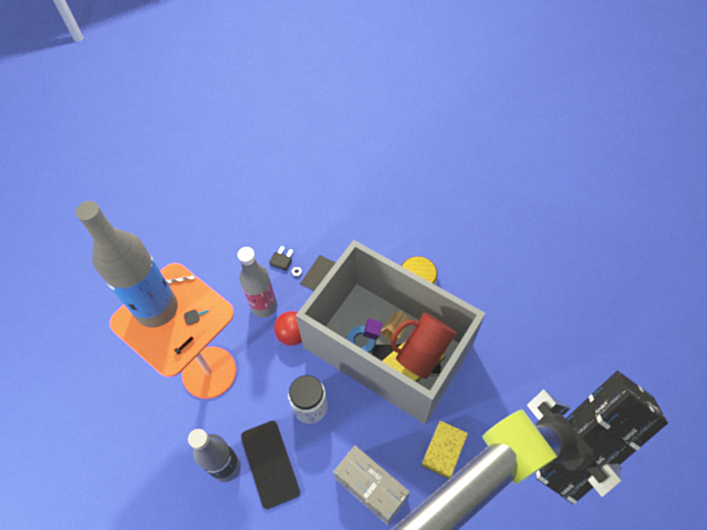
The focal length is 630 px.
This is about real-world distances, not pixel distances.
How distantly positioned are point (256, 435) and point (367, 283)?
1.289ft

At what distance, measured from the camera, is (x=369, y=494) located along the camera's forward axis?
1.14 meters

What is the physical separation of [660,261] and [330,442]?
2.769 feet

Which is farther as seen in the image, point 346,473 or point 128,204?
point 128,204

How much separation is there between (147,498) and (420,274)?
0.71 metres

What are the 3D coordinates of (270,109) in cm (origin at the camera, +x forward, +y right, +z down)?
(168.2, -21.9, -41.1)

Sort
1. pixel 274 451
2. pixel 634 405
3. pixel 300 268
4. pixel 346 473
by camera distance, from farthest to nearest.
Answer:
pixel 300 268 > pixel 274 451 > pixel 346 473 > pixel 634 405

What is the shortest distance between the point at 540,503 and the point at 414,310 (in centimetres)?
44.4

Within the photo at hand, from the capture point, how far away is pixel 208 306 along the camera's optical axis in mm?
1088

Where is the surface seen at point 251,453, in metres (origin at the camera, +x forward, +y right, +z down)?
(1.246, -0.200, 0.370)

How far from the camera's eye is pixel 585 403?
0.99 metres

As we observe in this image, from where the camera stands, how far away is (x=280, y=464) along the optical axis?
4.051ft

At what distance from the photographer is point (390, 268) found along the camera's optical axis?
126.2 cm

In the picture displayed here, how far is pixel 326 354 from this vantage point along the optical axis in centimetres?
129.5

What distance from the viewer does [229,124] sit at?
65.40 inches

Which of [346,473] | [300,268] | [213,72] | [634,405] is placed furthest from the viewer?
[213,72]

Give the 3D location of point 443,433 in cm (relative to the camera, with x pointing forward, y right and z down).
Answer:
(123.3, 17.4, 32.7)

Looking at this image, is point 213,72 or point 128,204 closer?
point 128,204

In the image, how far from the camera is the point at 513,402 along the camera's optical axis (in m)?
1.29

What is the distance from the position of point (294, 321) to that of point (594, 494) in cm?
66.8

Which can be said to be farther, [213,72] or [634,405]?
[213,72]

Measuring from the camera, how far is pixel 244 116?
5.494 feet

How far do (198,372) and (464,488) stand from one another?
74.7 cm
